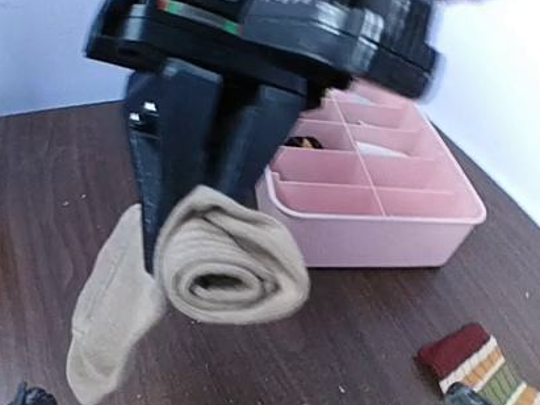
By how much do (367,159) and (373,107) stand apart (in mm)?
128

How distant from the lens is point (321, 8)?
8.5 centimetres

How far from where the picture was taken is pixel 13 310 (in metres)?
0.343

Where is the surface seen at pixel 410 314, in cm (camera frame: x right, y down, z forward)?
(14.3, 11.4, 42.8)

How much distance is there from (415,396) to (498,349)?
12.1cm

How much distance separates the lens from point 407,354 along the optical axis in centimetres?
39.3

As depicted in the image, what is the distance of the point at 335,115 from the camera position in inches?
22.11

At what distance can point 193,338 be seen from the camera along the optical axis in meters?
0.368

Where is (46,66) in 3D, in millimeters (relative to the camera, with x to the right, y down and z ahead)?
(-334, -203, 589)

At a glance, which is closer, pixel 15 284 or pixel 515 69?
pixel 15 284

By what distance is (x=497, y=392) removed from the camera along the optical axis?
0.366 meters

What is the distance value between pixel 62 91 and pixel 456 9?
66.8 centimetres

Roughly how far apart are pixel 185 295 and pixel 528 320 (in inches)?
18.43

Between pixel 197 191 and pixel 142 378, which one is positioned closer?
pixel 197 191

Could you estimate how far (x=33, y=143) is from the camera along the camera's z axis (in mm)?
511

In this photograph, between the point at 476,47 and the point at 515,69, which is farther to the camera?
the point at 476,47

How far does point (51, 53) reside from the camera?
22.87 inches
